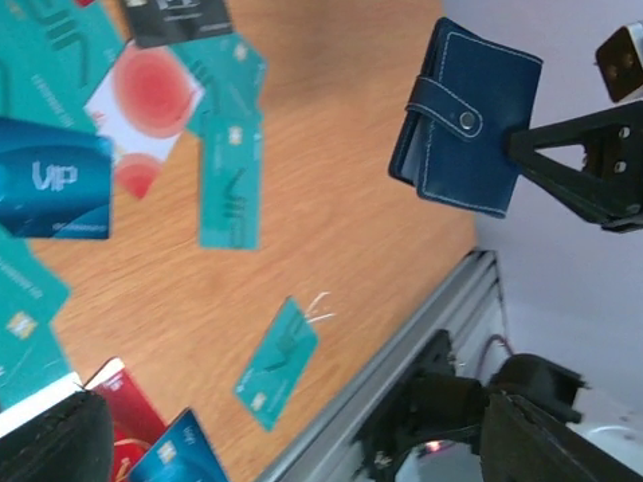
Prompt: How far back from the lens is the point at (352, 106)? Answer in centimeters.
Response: I'd estimate 47.0 centimeters.

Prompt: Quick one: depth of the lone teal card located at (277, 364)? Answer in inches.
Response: Its depth is about 15.0 inches.

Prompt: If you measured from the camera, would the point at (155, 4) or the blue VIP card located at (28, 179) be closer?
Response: The blue VIP card located at (28, 179) is nearer the lens.

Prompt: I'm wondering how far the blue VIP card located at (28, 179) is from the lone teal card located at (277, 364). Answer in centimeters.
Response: approx 21.4 centimeters

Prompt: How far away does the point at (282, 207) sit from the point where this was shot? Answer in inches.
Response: The depth is 15.3 inches.

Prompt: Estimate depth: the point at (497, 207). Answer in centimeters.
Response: I'd say 32.1 centimeters.

